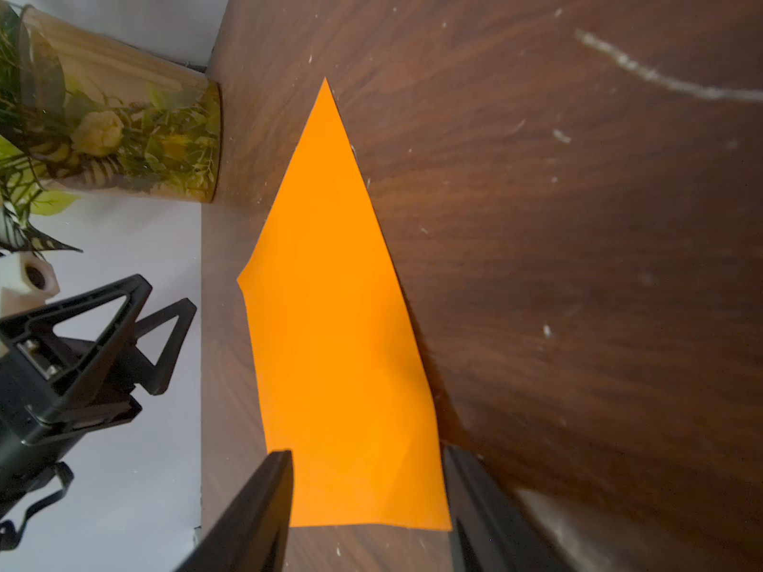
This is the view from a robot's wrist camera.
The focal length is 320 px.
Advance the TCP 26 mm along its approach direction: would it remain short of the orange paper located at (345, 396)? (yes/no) yes
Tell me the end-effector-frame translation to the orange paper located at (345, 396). 5 mm left, 22 mm down, 51 mm forward
